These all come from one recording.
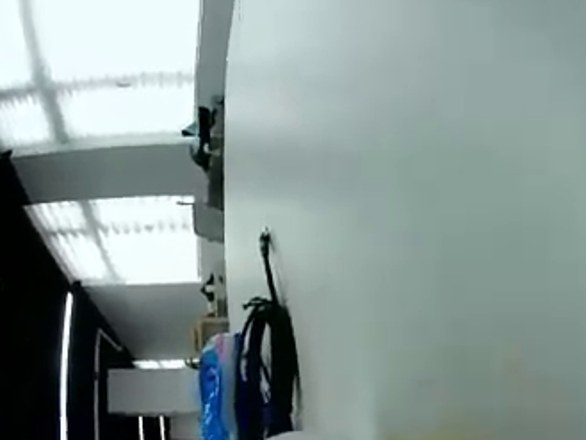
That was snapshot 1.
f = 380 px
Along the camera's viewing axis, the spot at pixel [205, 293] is three hundred ninety centimetres out.
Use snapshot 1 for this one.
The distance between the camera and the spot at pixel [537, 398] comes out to six centimetres.
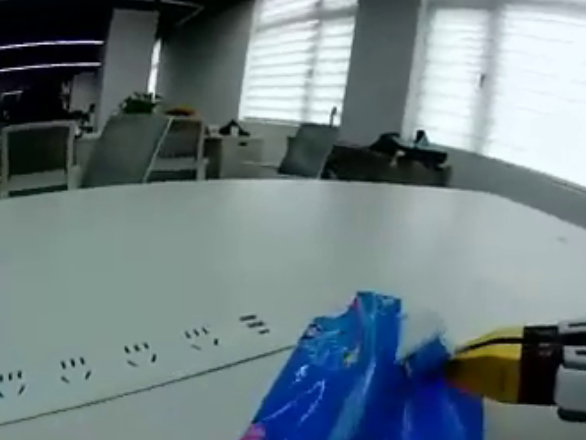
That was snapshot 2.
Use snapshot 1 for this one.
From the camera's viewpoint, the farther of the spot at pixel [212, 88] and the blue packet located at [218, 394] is the spot at pixel [212, 88].
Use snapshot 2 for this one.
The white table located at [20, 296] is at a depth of twenty-five centimetres.
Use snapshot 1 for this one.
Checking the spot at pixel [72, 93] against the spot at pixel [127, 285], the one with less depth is the spot at pixel [72, 93].
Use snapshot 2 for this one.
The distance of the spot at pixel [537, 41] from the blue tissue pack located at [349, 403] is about two hundred forty-four centimetres.
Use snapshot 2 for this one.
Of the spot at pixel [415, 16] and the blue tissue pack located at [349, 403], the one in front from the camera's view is the blue tissue pack located at [349, 403].
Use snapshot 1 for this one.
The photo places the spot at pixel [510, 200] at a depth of seven centimetres.
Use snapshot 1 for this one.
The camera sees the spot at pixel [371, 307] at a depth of fourteen centimetres.
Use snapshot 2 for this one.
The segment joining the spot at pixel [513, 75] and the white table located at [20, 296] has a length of two hundred forty-five centimetres.
